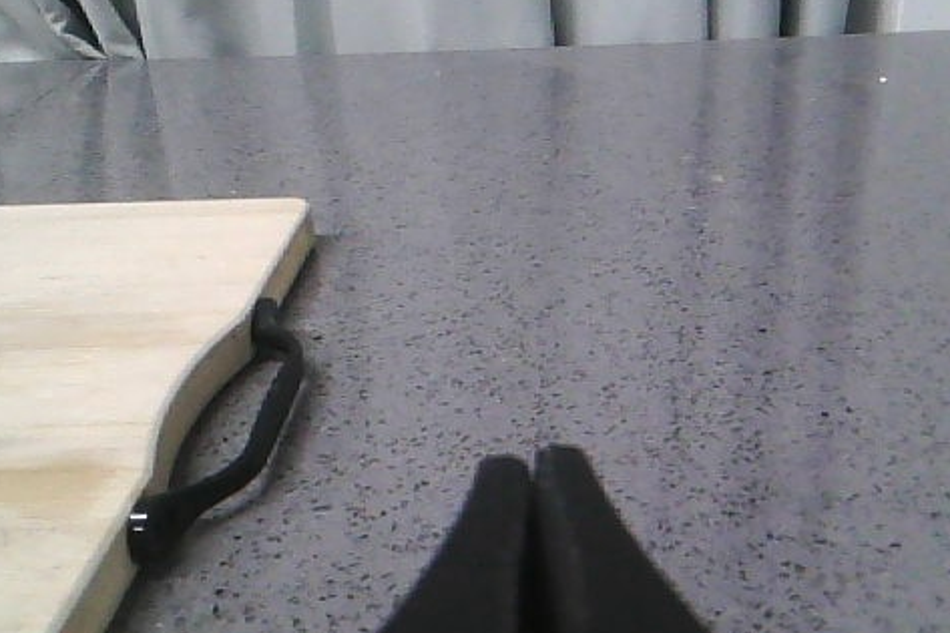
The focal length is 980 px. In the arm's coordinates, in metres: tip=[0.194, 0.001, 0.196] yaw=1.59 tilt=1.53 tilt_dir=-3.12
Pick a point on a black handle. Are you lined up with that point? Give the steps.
Black handle: at (161, 517)
Spot straight below the gripper: below the picture
Offset right in the picture ≈ -0.092 m
Offset up in the picture ≈ 0.094 m
Picture right, in the arm's axes = (cos(yaw), sin(yaw)) = (cos(1.59), sin(1.59)) = (-0.019, 1.000)
Picture up, in the arm's axes = (-sin(yaw), cos(yaw)) = (-1.000, -0.019)
Move = offset right · picture right + offset up · picture up = -0.092 · (-0.019, 1.000) + 0.094 · (-1.000, -0.019) = (-0.092, -0.094) m
Goal = tip + move = (0.194, 0.001) + (-0.092, -0.094) = (0.102, -0.093) m
Length of the move = √((-0.092)² + (-0.094)²) = 0.132 m
Lined up (within 0.02 m)? 0.132 ≥ 0.02, so no
